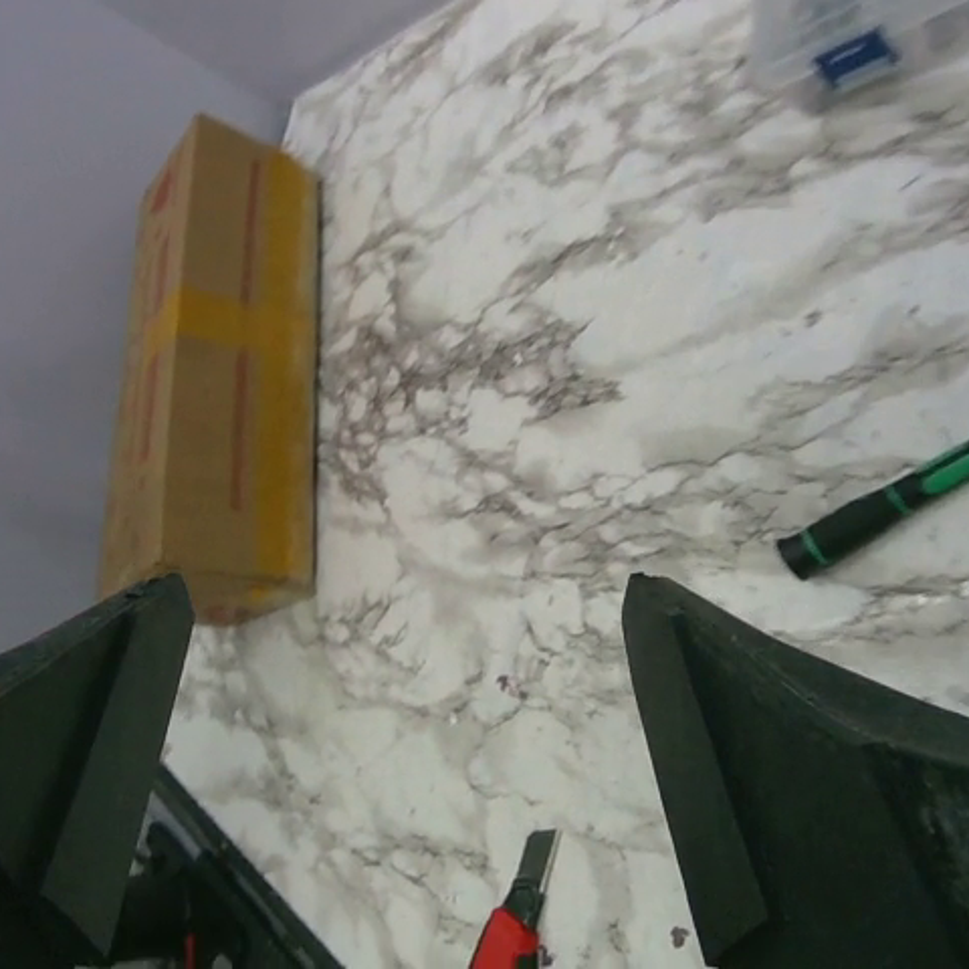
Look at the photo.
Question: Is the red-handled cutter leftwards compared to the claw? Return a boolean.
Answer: false

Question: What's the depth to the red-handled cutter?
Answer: approx. 38.7 cm

